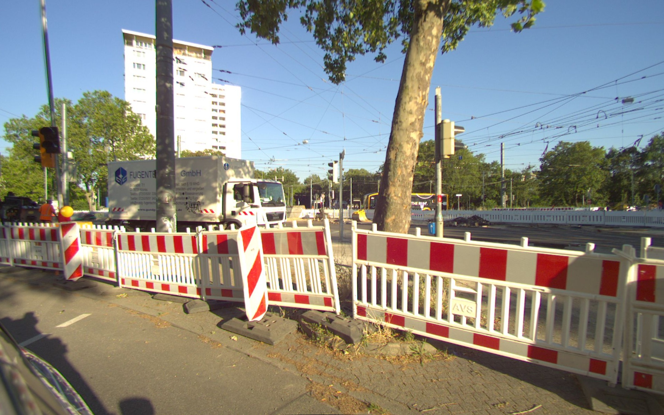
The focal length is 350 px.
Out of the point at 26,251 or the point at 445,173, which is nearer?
the point at 26,251

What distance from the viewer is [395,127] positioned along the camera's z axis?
4.23 meters

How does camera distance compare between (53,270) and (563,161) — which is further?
(563,161)

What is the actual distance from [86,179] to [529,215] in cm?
5222

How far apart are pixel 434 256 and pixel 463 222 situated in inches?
668

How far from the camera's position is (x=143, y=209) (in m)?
14.7

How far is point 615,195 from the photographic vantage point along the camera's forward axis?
3041 inches

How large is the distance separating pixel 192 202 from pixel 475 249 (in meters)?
12.8

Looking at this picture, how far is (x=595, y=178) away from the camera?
5864 centimetres

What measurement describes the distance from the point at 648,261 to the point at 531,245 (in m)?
4.36

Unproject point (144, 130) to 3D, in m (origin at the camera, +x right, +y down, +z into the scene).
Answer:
(-29.89, -12.11, 56.63)

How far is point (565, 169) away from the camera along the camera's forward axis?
6214 centimetres

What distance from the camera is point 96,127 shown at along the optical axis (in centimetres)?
4880

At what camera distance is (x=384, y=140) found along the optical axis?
4.16 metres

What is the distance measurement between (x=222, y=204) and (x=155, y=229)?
3.71 m

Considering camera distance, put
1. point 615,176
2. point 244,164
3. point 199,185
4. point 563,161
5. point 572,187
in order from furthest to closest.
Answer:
1. point 615,176
2. point 563,161
3. point 572,187
4. point 244,164
5. point 199,185

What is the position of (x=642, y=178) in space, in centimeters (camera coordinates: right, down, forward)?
(6611, -569, 7236)

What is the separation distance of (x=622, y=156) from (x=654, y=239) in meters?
76.5

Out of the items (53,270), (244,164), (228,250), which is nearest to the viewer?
(53,270)

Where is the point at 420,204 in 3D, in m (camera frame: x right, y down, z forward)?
(13.23, -0.19, 48.60)

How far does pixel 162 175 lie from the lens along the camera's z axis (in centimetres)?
1221

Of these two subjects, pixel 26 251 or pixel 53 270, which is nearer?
pixel 53 270

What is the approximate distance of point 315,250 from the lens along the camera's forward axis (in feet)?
37.4
